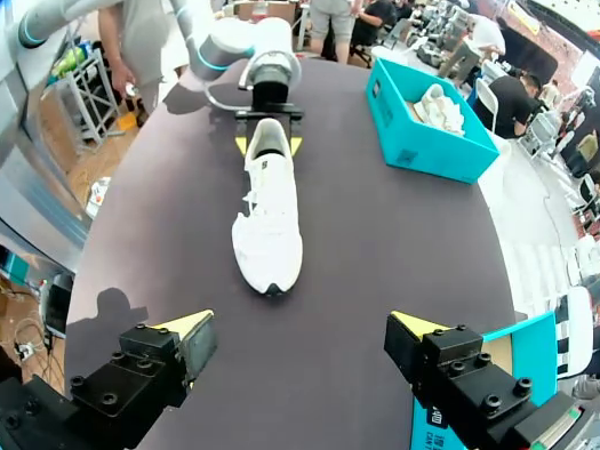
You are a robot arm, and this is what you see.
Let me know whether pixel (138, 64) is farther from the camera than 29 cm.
Yes.

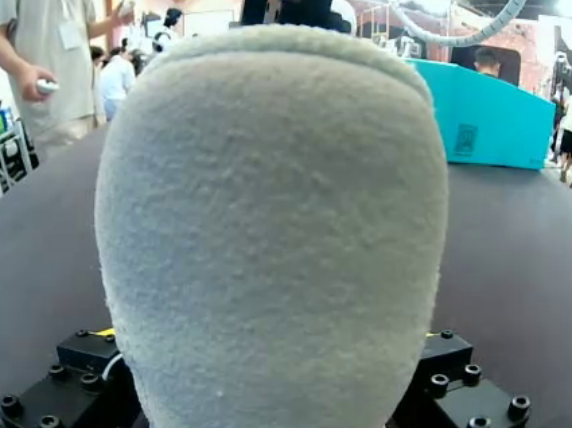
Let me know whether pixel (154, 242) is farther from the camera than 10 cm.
No.

